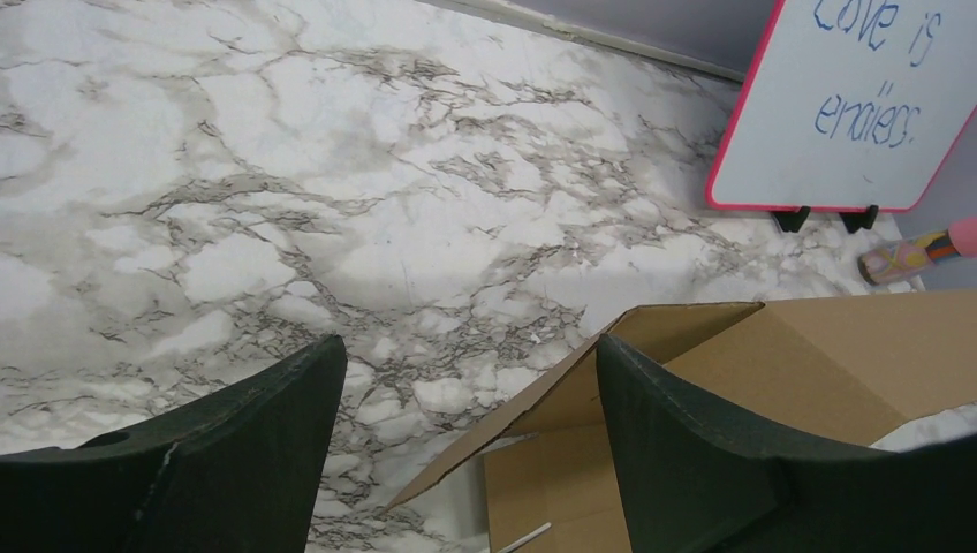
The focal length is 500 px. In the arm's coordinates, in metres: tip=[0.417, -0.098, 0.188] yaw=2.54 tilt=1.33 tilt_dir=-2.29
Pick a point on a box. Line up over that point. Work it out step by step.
Box: at (842, 365)
Where the gripper would land: (349, 427)
Error right in the image ~ 0.134 m
Error up in the image ~ 0.001 m
Image right, in the arm's axes = (cos(yaw), sin(yaw)) = (cos(2.54), sin(2.54)) = (-0.824, 0.566)
Image up, in the arm's axes = (-sin(yaw), cos(yaw)) = (-0.566, -0.824)
Move = error right * image right + error up * image up = 0.134 * (-0.824, 0.566) + 0.001 * (-0.566, -0.824) = (-0.111, 0.075) m
Target = tip + move = (0.417, -0.098) + (-0.111, 0.075) = (0.306, -0.023) m
Distance to move = sqrt((-0.111)**2 + 0.075**2) = 0.134 m
Lined up before moving (within 0.02 m)? 0.134 >= 0.02, so no
